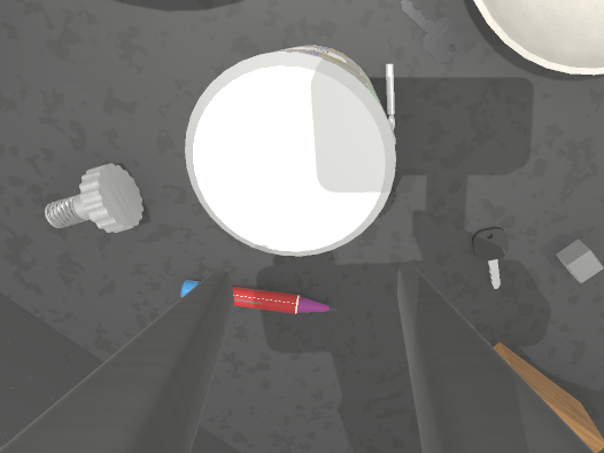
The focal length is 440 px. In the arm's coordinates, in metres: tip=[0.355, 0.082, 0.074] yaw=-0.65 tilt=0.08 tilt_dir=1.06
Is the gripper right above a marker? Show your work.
Marker: pixel (269, 299)
Going straight down, the gripper lands at: (322, 230)
Offset right in the image ≈ -0.045 m
Offset up in the image ≈ -0.094 m
Image right, in the arm's axes = (cos(yaw), sin(yaw)) = (cos(-0.65), sin(-0.65)) = (0.796, -0.605)
Image up, in the arm's axes = (-sin(yaw), cos(yaw)) = (0.605, 0.796)
Move = offset right × image right + offset up × image up = -0.045 × (0.796, -0.605) + (-0.094) × (0.605, 0.796) = (-0.093, -0.048) m
New position = tip + move = (0.355, 0.082) + (-0.093, -0.048) = (0.262, 0.034) m
Length of the move = √((-0.093)² + (-0.048)²) = 0.105 m
Lined up (within 0.02 m)? 0.105 ≥ 0.02, so no
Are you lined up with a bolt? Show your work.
Bolt: pixel (101, 201)
Going straight down, the gripper lands at: (322, 230)
Offset right in the image ≈ -0.122 m
Offset up in the image ≈ -0.013 m, after correcting for the viewing angle (in raw pixels, the point is above the landing spot)
Image right, in the arm's axes = (cos(yaw), sin(yaw)) = (cos(-0.65), sin(-0.65)) = (0.796, -0.605)
Image up, in the arm's axes = (-sin(yaw), cos(yaw)) = (0.605, 0.796)
Move = offset right × image right + offset up × image up = -0.122 × (0.796, -0.605) + (-0.013) × (0.605, 0.796) = (-0.105, 0.063) m
New position = tip + move = (0.355, 0.082) + (-0.105, 0.063) = (0.250, 0.145) m
Length of the move = √((-0.105)² + 0.063²) = 0.122 m
Lined up (within 0.02 m)? 0.122 ≥ 0.02, so no
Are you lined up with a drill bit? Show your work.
Drill bit: pixel (390, 96)
Going straight down, the gripper lands at: (322, 230)
Offset right in the image ≈ 0.034 m
Offset up in the image ≈ 0.033 m
Image right, in the arm's axes = (cos(yaw), sin(yaw)) = (cos(-0.65), sin(-0.65)) = (0.796, -0.605)
Image up, in the arm's axes = (-sin(yaw), cos(yaw)) = (0.605, 0.796)
Move = offset right × image right + offset up × image up = 0.034 × (0.796, -0.605) + 0.033 × (0.605, 0.796) = (0.047, 0.006) m
New position = tip + move = (0.355, 0.082) + (0.047, 0.006) = (0.402, 0.088) m
Length of the move = √(0.047² + 0.006²) = 0.047 m
Lined up (within 0.02 m)? 0.047 ≥ 0.02, so no
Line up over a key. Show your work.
Key: pixel (490, 249)
Going straight down, the gripper lands at: (322, 230)
Offset right in the image ≈ 0.100 m
Offset up in the image ≈ -0.064 m
Image right, in the arm's axes = (cos(yaw), sin(yaw)) = (cos(-0.65), sin(-0.65)) = (0.796, -0.605)
Image up, in the arm's axes = (-sin(yaw), cos(yaw)) = (0.605, 0.796)
Move = offset right × image right + offset up × image up = 0.100 × (0.796, -0.605) + (-0.064) × (0.605, 0.796) = (0.041, -0.111) m
New position = tip + move = (0.355, 0.082) + (0.041, -0.111) = (0.396, -0.029) m
Length of the move = √(0.041² + (-0.111)²) = 0.118 m
Lined up before the move (within 0.02 m)? 0.118 ≥ 0.02, so no
